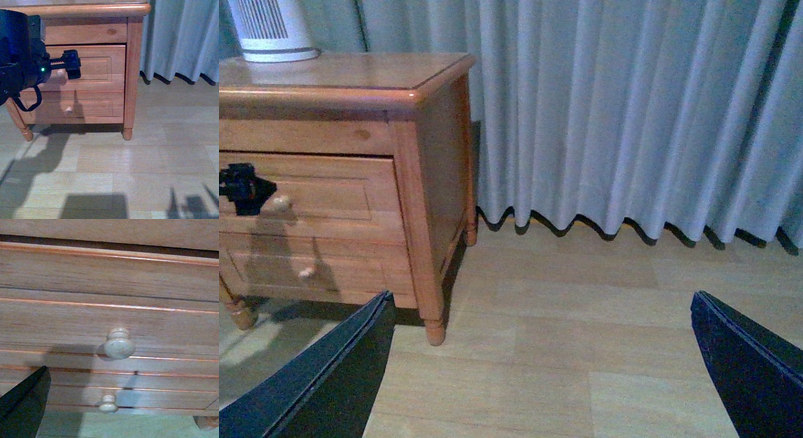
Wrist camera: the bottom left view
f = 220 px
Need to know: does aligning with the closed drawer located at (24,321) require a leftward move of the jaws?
Yep

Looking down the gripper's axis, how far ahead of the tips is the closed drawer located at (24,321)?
2.4 inches

